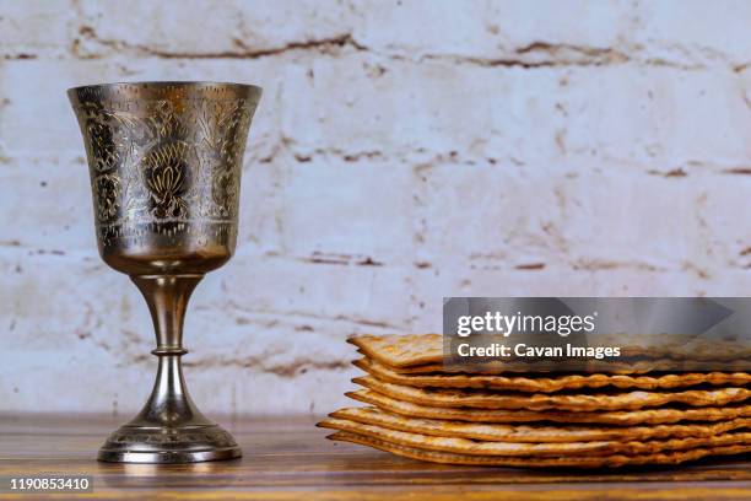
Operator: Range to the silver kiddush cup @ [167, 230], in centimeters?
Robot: 65.5 centimeters from the camera.
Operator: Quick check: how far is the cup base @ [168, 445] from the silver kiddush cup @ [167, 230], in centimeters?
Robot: That's roughly 7.9 centimeters.
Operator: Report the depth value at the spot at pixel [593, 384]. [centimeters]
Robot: Around 61.5 centimeters.
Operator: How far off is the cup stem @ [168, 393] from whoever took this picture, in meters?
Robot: 0.671 meters, roughly.
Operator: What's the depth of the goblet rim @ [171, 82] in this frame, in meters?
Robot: The depth is 0.650 meters.
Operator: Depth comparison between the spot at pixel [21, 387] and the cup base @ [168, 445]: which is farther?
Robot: That would be the spot at pixel [21, 387].
